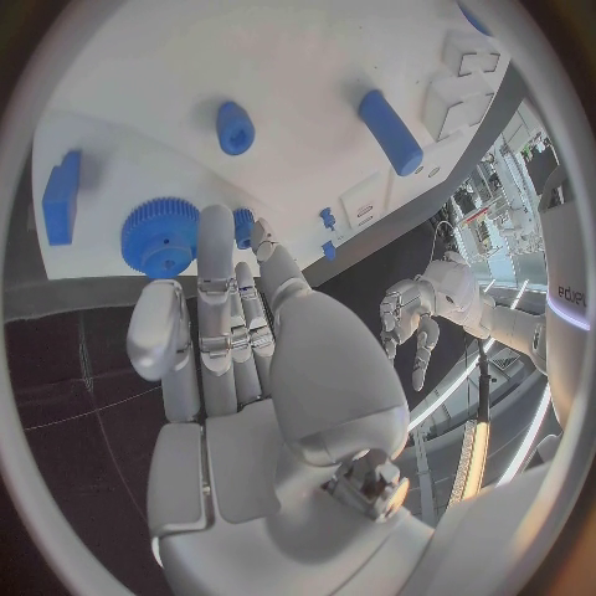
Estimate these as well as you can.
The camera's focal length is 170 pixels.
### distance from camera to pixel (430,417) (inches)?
87

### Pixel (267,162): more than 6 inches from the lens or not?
No

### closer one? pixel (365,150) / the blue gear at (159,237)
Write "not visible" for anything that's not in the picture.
blue gear at (159,237)

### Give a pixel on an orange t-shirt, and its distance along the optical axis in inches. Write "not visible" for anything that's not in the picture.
not visible

